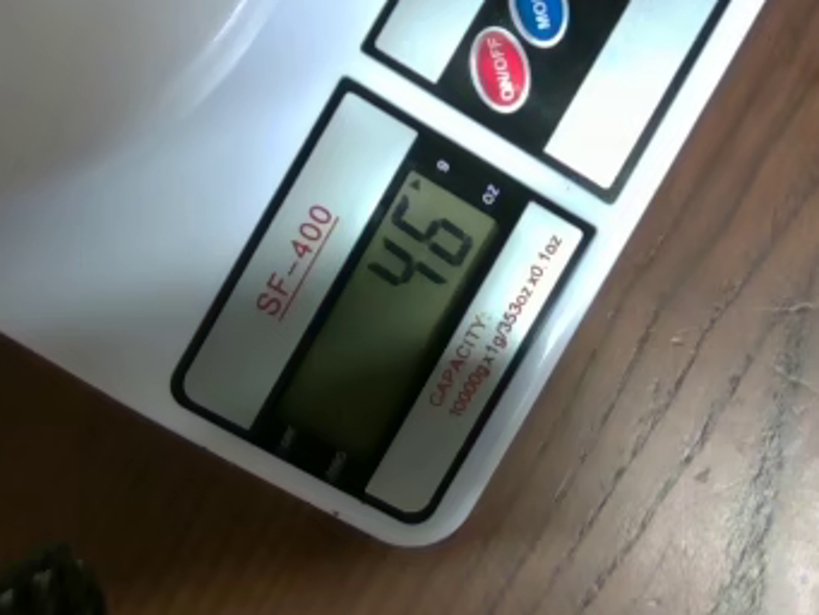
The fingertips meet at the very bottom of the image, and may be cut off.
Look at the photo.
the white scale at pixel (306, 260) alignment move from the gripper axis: Left 1.2 inches, up 0.7 inches.
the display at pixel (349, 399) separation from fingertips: 2.4 inches.
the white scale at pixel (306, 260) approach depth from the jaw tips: 2.5 inches.
